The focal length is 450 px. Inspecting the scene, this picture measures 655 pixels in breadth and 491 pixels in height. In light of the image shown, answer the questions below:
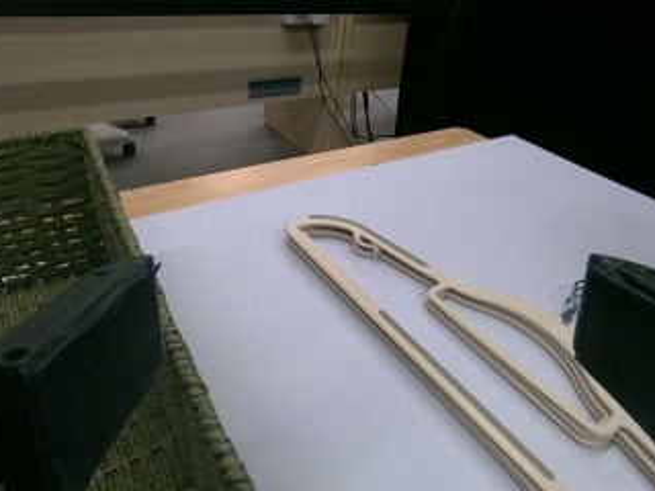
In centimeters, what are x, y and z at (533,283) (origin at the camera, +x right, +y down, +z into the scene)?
(18.8, 3.5, 40.7)

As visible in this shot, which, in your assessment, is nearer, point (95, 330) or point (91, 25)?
point (95, 330)

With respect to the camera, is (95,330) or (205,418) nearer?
(95,330)

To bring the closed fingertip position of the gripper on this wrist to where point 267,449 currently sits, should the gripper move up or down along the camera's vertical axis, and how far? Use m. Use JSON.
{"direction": "down", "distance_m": 0.110}

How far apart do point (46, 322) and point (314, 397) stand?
0.239 meters

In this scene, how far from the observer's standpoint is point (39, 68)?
118.0cm

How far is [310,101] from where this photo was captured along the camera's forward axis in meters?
1.870

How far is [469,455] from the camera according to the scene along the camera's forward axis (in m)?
0.264

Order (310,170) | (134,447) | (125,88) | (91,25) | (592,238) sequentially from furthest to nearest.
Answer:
1. (125,88)
2. (91,25)
3. (310,170)
4. (592,238)
5. (134,447)

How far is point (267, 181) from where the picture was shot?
0.555m

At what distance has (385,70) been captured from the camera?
5.931ft

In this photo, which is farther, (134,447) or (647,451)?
(647,451)

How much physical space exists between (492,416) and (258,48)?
1457mm

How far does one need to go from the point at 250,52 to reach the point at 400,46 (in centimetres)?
64.5

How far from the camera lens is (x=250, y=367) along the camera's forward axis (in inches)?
11.81

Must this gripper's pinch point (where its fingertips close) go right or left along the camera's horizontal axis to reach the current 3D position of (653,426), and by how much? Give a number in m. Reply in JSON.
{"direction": "right", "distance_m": 0.048}

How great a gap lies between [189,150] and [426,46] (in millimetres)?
1065

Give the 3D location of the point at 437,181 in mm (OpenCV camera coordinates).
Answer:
(137, -81, 557)

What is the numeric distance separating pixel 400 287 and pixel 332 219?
10.2 cm

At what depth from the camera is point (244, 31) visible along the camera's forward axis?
4.666 ft

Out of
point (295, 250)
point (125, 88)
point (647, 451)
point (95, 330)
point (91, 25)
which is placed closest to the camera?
point (95, 330)

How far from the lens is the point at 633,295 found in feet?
0.251

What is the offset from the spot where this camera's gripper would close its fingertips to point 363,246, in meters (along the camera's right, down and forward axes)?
(0.025, -0.007, 0.308)

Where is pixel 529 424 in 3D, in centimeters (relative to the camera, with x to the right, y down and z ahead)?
(12.9, 11.5, 28.5)

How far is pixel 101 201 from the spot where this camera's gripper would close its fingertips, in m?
0.214

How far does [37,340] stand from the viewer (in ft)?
0.198

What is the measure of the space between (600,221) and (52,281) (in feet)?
1.832
